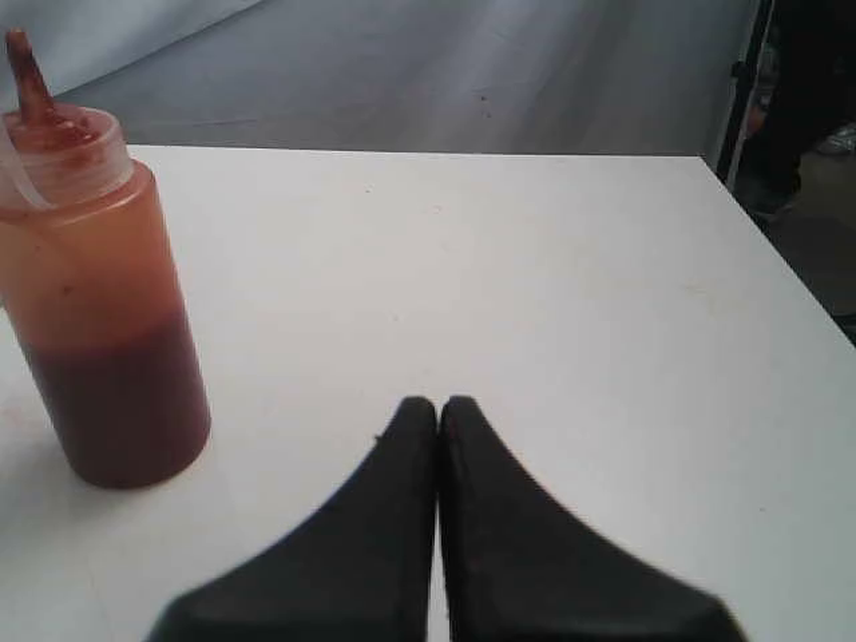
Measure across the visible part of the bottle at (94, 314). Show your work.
Physical size ≈ 21.0 cm
Edge pixels: (34, 59), (136, 486)
Apparent size = sqrt((136 - 34)^2 + (486 - 59)^2) = 439 px
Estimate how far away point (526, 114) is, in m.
1.338
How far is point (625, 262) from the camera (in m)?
0.552
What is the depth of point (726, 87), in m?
1.384
